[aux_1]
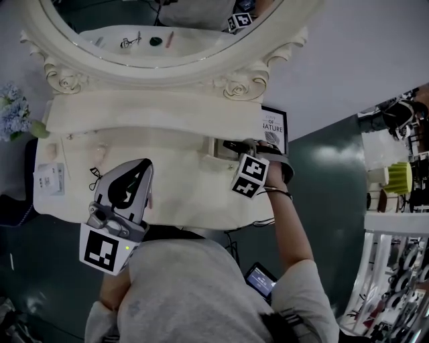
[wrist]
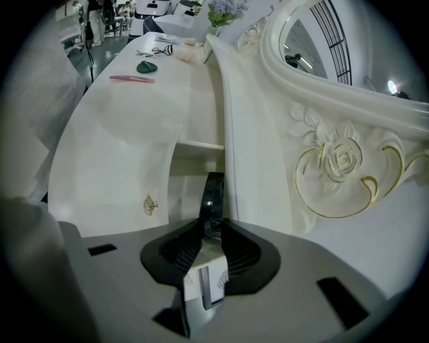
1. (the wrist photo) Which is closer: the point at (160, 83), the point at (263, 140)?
The point at (263, 140).
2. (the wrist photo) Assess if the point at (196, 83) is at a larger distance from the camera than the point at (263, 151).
Yes.
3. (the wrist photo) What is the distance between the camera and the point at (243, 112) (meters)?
Roughly 0.147 m.
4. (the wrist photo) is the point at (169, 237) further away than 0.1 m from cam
No.
